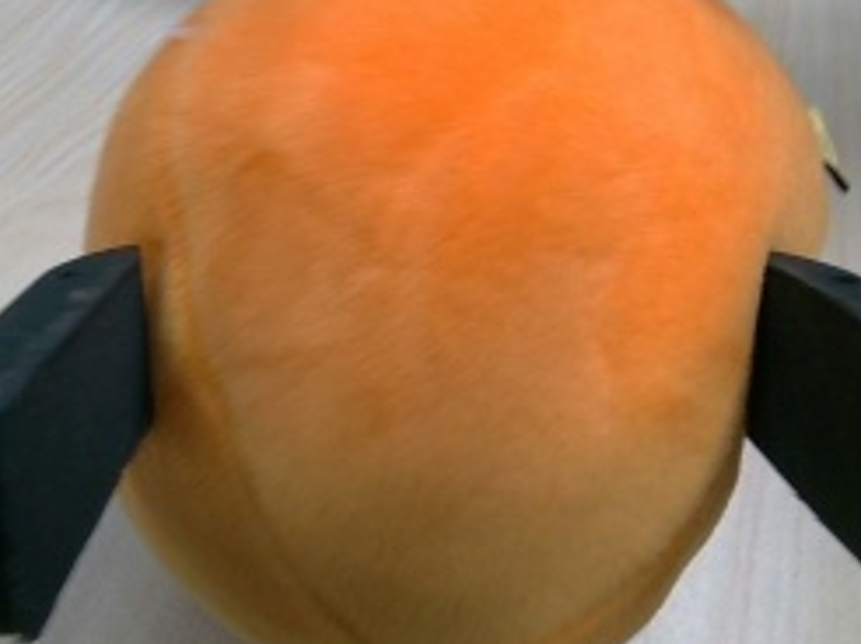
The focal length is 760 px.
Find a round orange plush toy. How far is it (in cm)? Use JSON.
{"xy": [460, 180], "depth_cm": 8.2}
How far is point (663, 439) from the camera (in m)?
0.081
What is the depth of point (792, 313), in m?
0.085
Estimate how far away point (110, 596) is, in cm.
14.7
